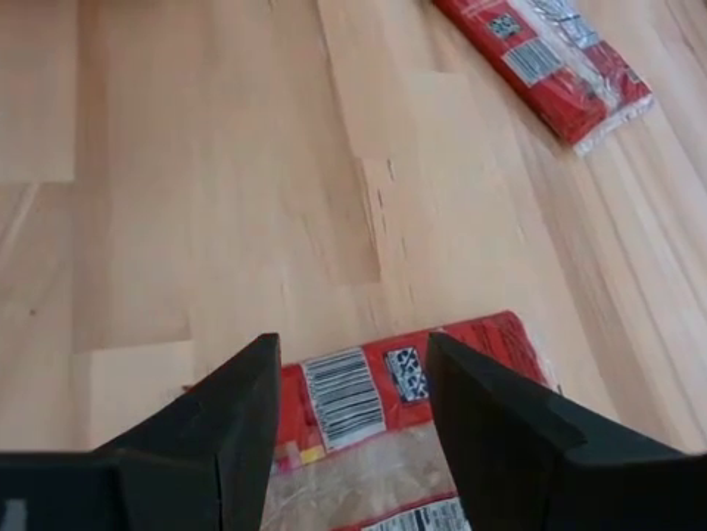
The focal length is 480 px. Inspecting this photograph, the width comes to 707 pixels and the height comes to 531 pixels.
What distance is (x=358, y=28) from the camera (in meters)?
0.298

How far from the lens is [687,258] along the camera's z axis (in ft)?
1.027

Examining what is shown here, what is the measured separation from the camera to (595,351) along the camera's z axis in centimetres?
26.0

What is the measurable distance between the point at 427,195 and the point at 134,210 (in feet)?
0.495

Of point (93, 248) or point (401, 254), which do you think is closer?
point (93, 248)

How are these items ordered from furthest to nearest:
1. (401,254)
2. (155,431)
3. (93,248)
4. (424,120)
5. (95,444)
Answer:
1. (424,120)
2. (401,254)
3. (93,248)
4. (95,444)
5. (155,431)

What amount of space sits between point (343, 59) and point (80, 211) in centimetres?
17.4

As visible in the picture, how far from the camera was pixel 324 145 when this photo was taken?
255 millimetres

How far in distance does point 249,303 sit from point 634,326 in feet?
0.701

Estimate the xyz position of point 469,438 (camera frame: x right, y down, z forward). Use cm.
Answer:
(2.0, 3.0, 8.5)

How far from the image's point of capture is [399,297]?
233 millimetres

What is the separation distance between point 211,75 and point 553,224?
0.211 m

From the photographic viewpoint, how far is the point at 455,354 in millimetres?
93

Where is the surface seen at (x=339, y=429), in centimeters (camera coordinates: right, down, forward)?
(-0.6, 6.4, 18.6)

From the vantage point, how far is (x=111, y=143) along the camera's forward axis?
0.215 metres

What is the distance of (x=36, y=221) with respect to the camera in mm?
191

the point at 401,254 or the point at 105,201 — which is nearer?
the point at 105,201

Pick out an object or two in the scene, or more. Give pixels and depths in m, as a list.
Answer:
- flat red bag (398, 406): 0.197 m
